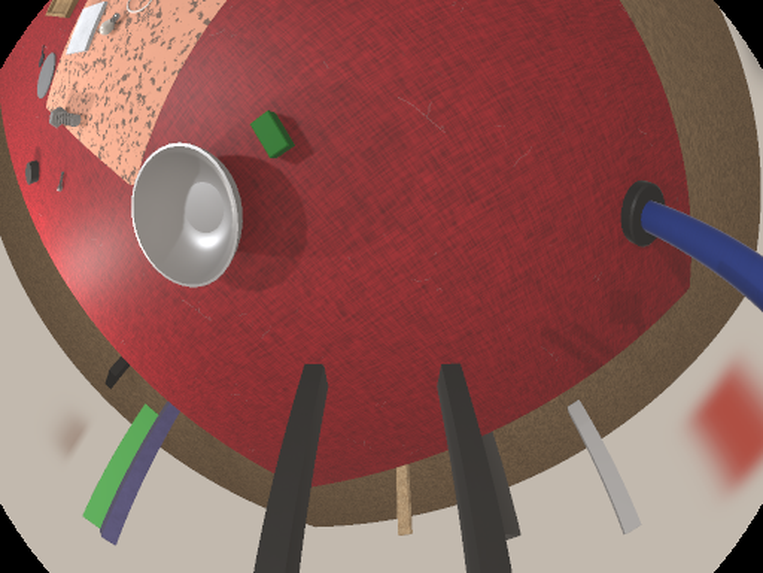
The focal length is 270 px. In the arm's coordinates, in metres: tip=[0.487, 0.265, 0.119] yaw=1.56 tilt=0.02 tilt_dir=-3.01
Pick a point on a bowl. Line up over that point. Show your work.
Bowl: at (187, 214)
Spot straight below the gripper: (382, 226)
Error right in the picture ≈ -0.226 m
Error up in the picture ≈ 0.028 m
Picture right, in the arm's axes = (cos(yaw), sin(yaw)) = (cos(1.56), sin(1.56)) = (0.011, 1.000)
Picture up, in the arm's axes = (-sin(yaw), cos(yaw)) = (-1.000, 0.011)
Move = error right × picture right + error up × picture up = -0.226 × (0.011, 1.000) + 0.028 × (-1.000, 0.011) = (-0.030, -0.226) m
Goal = tip + move = (0.487, 0.265) + (-0.030, -0.226) = (0.457, 0.039) m
Distance to move = √((-0.030)² + (-0.226)²) = 0.228 m
Lined up to begin with (within 0.02 m)? 0.228 ≥ 0.02, so no
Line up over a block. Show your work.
Block: at (271, 135)
Spot straight below the gripper: (382, 226)
Error right in the picture ≈ -0.099 m
Error up in the picture ≈ 0.096 m
Picture right, in the arm's axes = (cos(yaw), sin(yaw)) = (cos(1.56), sin(1.56)) = (0.011, 1.000)
Picture up, in the arm's axes = (-sin(yaw), cos(yaw)) = (-1.000, 0.011)
Move = error right × picture right + error up × picture up = -0.099 × (0.011, 1.000) + 0.096 × (-1.000, 0.011) = (-0.097, -0.098) m
Goal = tip + move = (0.487, 0.265) + (-0.097, -0.098) = (0.390, 0.167) m
Distance to move = √((-0.097)² + (-0.098)²) = 0.138 m
Lined up to begin with (within 0.02 m)? 0.138 ≥ 0.02, so no
